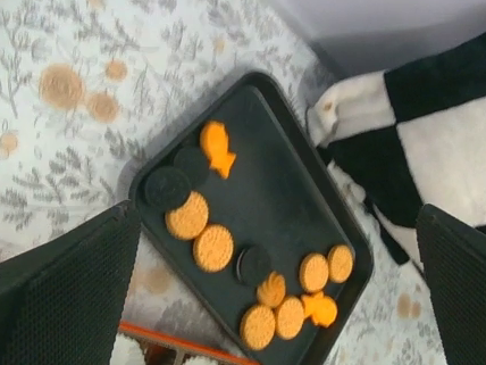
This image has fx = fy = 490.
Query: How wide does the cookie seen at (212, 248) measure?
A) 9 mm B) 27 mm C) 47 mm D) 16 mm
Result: C)
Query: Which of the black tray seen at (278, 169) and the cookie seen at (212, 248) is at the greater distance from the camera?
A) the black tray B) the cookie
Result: A)
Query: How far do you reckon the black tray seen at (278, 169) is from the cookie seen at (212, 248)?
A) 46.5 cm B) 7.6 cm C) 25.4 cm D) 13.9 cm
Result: D)
